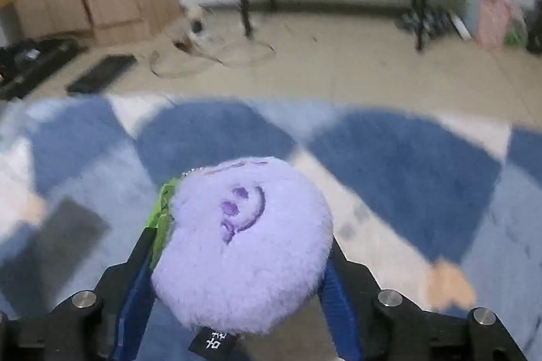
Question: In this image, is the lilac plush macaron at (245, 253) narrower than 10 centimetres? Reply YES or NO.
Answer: YES

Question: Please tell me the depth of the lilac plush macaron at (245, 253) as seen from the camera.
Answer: 9.0 centimetres

